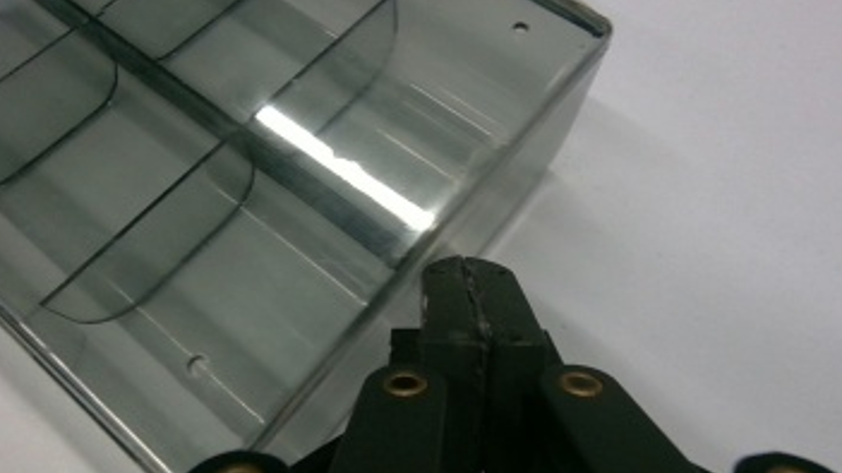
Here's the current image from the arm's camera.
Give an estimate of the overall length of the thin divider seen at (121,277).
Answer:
I'd guess 6.6cm.
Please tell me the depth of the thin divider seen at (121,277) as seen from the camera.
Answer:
It's 14.6cm away.
